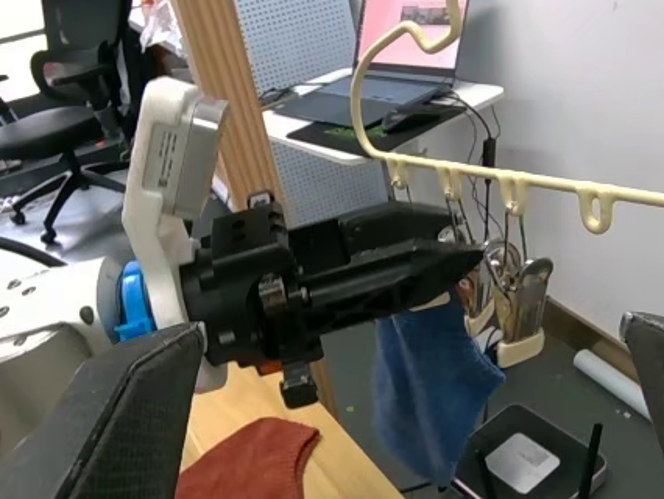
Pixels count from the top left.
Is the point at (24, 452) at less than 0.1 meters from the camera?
yes
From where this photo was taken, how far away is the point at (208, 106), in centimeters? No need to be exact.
21 centimeters
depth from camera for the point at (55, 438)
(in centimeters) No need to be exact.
7 centimeters
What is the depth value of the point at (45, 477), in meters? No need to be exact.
0.06 meters
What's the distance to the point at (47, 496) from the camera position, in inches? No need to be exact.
2 inches
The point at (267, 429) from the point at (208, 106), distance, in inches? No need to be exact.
12 inches
